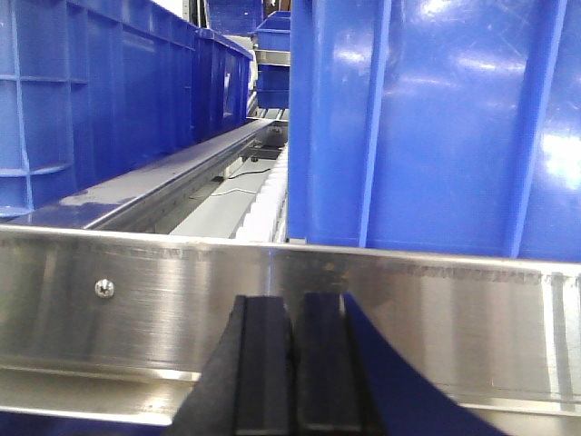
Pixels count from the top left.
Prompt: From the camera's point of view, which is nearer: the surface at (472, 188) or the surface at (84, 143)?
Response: The surface at (472, 188)

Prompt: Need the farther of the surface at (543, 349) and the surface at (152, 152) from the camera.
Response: The surface at (152, 152)

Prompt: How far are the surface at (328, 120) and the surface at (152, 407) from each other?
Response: Roughly 159 mm

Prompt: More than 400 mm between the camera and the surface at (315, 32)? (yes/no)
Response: No

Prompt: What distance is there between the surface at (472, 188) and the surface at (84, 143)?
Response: Roughly 265 mm

